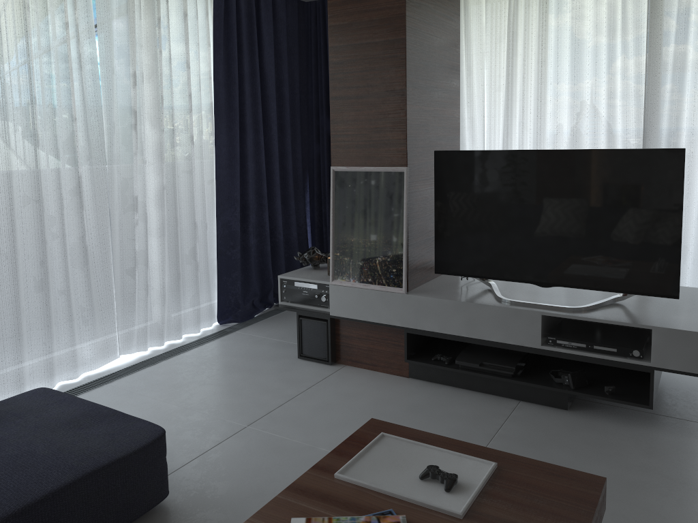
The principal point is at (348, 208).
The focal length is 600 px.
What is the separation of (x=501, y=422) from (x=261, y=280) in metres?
2.53

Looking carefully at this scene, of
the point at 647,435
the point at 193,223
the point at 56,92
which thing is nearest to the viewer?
the point at 647,435

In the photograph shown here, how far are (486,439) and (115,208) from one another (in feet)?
8.21

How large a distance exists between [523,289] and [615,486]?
1.23 metres

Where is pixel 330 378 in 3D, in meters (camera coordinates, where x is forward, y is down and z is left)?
(3.46, 0.98, 0.11)

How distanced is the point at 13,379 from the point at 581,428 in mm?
2887

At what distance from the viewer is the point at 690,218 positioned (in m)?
3.93

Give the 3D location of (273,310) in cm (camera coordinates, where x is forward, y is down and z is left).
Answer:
(488, 83, 61)

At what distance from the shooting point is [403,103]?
327 centimetres

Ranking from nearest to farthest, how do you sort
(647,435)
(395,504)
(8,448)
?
(395,504), (8,448), (647,435)

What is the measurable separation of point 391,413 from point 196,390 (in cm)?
110

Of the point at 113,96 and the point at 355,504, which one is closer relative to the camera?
the point at 355,504

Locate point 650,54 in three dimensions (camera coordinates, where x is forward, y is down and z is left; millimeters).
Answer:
(3936, -1006, -1972)

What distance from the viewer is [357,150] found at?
3.45 m

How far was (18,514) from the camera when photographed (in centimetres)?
175

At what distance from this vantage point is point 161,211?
156 inches

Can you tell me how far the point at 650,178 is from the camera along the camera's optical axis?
111 inches

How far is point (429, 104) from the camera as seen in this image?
3524 mm

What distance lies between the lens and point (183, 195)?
13.7 feet

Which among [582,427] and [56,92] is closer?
[582,427]

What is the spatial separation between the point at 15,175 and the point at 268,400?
1.79 m

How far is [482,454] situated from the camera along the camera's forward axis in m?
1.94

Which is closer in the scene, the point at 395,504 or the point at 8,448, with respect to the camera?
the point at 395,504
